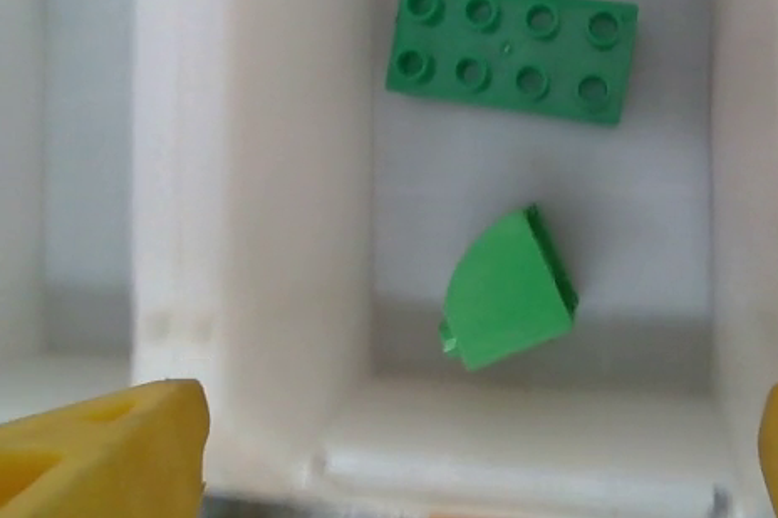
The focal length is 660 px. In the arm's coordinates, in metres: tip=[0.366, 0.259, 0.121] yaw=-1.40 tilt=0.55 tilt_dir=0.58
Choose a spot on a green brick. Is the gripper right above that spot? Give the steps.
Green brick: pixel (498, 47)
Spot straight below the gripper: (550, 326)
Offset right in the picture ~ -0.014 m
Offset up in the picture ~ 0.069 m
Picture right, in the arm's axes = (cos(yaw), sin(yaw)) = (cos(-1.40), sin(-1.40)) = (0.170, -0.985)
Picture up, in the arm's axes = (-sin(yaw), cos(yaw)) = (0.985, 0.170)
Move = offset right * picture right + offset up * picture up = -0.014 * (0.170, -0.985) + 0.069 * (0.985, 0.170) = (0.066, 0.026) m
Goal = tip + move = (0.366, 0.259) + (0.066, 0.026) = (0.432, 0.285) m
Length of the move = sqrt(0.066**2 + 0.026**2) = 0.071 m
Lined up (within 0.02 m)? 0.071 >= 0.02, so no
